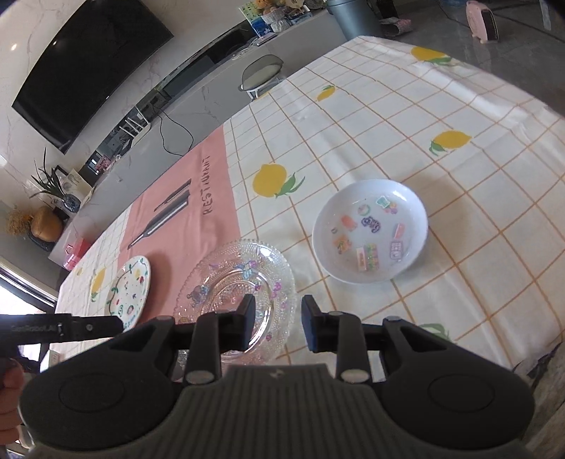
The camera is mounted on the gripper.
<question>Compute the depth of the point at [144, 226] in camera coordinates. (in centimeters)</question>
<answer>46.1 cm from the camera.</answer>
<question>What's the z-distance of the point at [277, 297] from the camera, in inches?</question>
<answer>The point at [277, 297] sits about 9.1 in away.</answer>
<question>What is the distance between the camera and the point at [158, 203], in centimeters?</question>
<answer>That's 48.2 cm.</answer>
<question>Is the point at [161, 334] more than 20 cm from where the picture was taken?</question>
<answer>No</answer>
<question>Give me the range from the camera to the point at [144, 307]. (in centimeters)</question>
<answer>It's about 33.4 cm away.</answer>
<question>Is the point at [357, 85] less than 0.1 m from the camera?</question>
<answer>No</answer>
